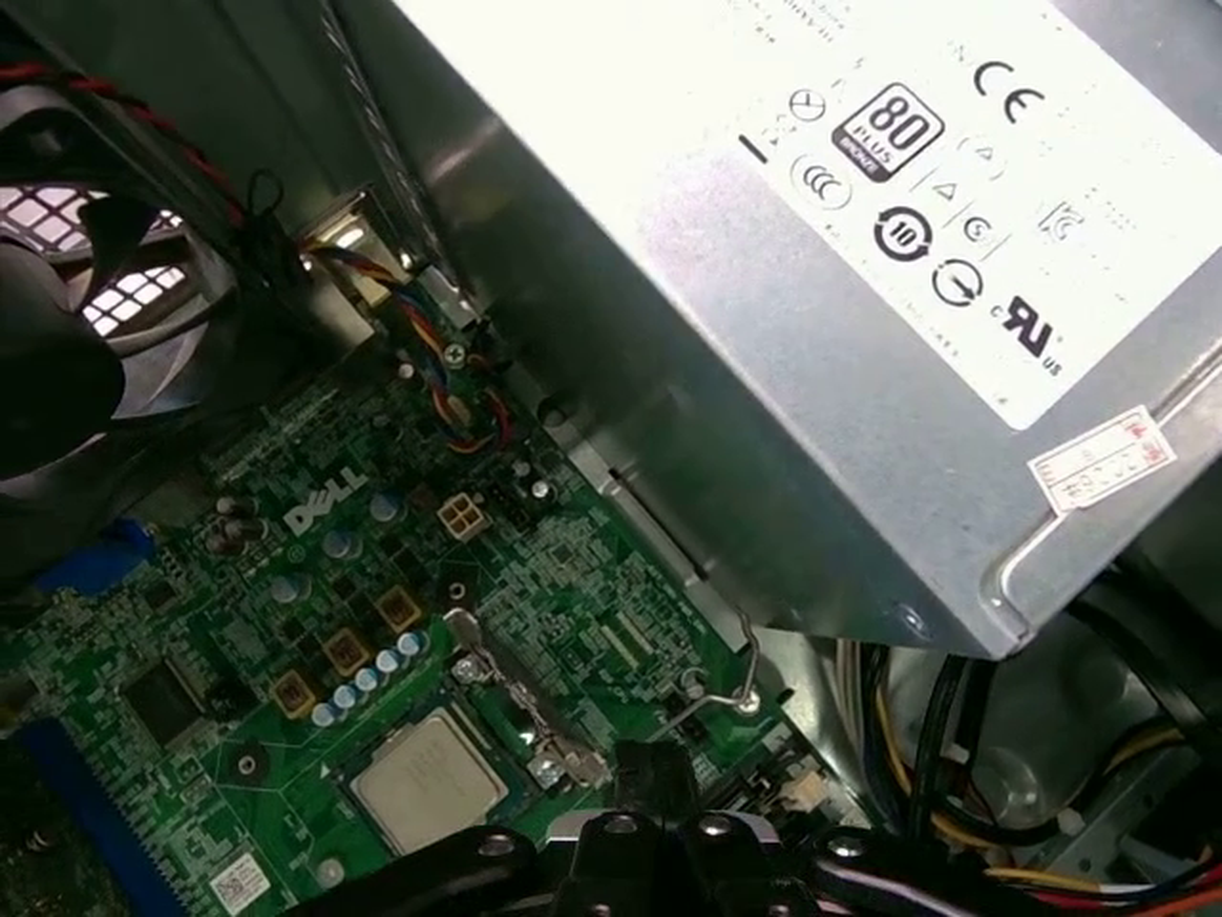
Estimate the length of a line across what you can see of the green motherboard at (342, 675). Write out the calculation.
Real size ≈ 15.9 cm
Edges: (137, 832), (590, 487)
Size in pixels = √((590 − 137)² + (832 − 487)²) = 569 px
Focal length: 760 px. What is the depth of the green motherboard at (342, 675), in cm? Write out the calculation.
Depth = focal length × real size / size in pixels = 760 × 15.9 / 569 = 21.2 cm
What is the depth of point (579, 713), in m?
0.21
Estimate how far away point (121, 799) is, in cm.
20.9
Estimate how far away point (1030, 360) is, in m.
0.08
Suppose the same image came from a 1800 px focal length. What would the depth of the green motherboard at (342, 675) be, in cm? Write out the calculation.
Depth = focal length × real size / size in pixels = 1800 × 15.9 / 569 = 50.3 cm
